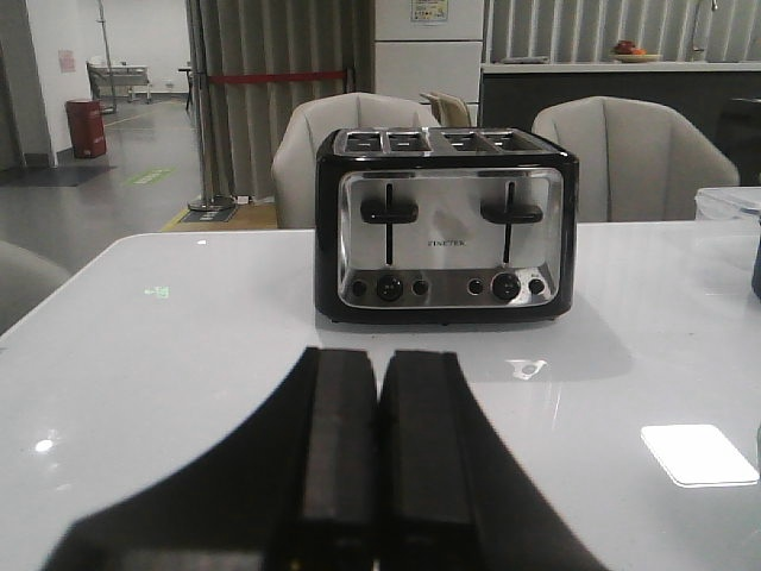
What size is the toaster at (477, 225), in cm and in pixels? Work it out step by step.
True size ≈ 25.3 cm
Opposite edges: (315, 225), (574, 225)
Apparent size = 574 − 315 = 259 px
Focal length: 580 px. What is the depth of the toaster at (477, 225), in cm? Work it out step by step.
Distance from the camera = focal length × true size ÷ apparent size = 580 × 25.3 ÷ 259 = 56.7 cm
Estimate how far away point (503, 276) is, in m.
0.579
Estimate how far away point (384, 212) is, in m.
0.545
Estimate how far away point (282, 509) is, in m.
0.068
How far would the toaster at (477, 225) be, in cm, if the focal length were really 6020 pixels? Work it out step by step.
Distance from the camera = focal length × true size ÷ apparent size = 6020 × 25.3 ÷ 259 = 588.1 cm
